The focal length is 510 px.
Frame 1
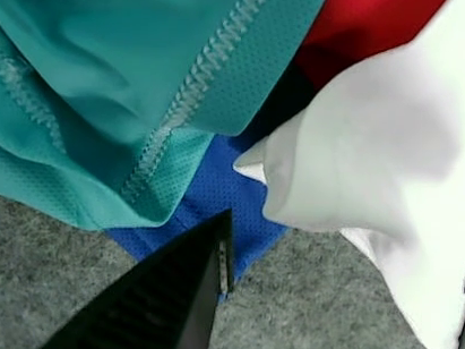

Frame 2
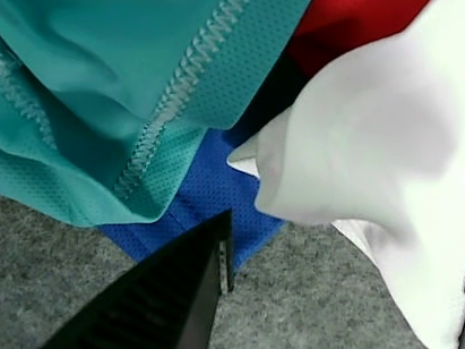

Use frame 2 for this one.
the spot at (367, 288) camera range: 16.3 centimeters
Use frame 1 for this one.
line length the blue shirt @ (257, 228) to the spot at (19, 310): 7.9 centimeters
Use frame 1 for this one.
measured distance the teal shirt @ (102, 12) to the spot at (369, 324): 12.3 centimeters
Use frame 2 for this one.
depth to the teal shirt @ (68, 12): 11.7 centimeters
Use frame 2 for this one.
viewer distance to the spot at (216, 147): 14.7 centimeters
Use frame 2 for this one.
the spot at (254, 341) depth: 16.6 centimeters
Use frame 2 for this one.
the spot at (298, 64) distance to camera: 13.5 centimeters
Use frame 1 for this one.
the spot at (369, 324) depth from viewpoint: 16.7 centimeters
